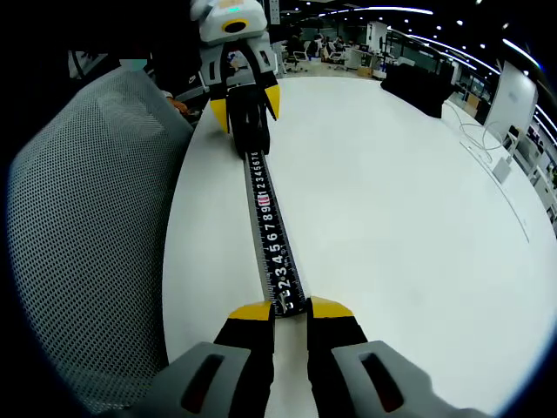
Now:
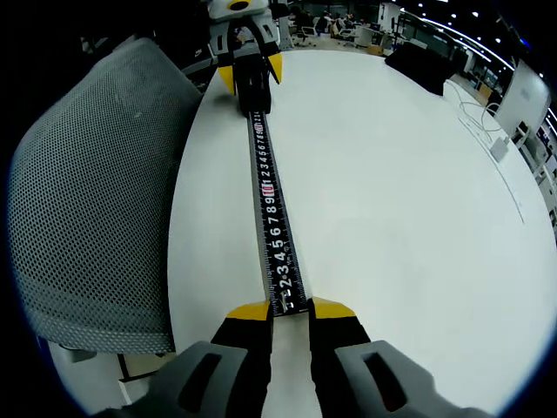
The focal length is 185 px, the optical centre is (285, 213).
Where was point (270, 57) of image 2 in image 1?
[266, 90]
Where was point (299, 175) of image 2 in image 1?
[306, 231]
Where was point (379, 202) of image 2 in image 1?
[393, 255]
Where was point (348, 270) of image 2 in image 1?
hidden
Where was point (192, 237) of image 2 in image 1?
[190, 303]
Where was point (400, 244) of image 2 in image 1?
[416, 298]
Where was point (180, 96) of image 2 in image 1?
[170, 131]
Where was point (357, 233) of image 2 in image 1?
[372, 295]
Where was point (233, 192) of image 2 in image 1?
[232, 253]
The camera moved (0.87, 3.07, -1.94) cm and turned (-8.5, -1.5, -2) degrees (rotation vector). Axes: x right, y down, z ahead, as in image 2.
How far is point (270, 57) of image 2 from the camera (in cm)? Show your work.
Match in image 1: (266, 90)
Lens distortion: too large to triangulate
Depth by eye ~ 19.4 cm
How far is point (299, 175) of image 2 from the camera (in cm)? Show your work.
Match in image 1: (306, 231)
Lens distortion: small
Without the rotation = (306, 231) rotated by (8.5, 1.5, 2) degrees = (311, 204)
Shift in y = 204 - 175 = 29 px
Pixels from centre = 204 - 213 = -9 px
Depth = (focal length * move down - pixels from centre * move ahead) / shift = (185 * 3.07 - (-9) * (-1.94)) / 29 = (567.95 - 17.46) / 29 = 550.49 / 29 = 19.0 cm
